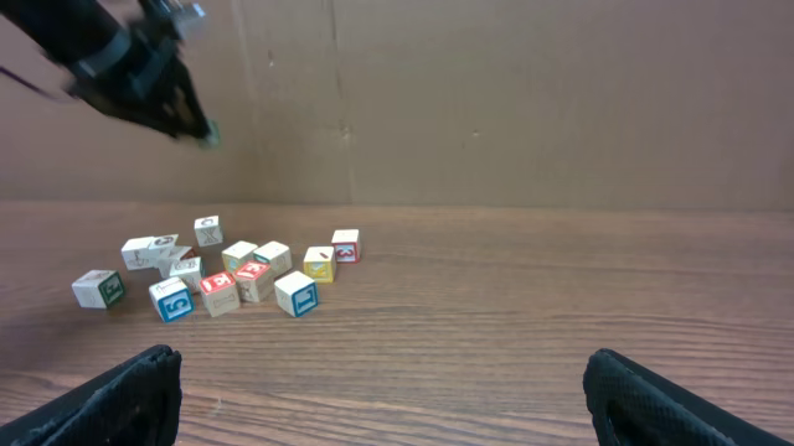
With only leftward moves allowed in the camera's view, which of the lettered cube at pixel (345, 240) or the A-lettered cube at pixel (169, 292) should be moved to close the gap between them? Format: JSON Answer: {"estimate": "the lettered cube"}
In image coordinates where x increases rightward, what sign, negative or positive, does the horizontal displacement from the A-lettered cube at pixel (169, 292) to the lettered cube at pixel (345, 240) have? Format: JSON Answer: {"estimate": "positive"}
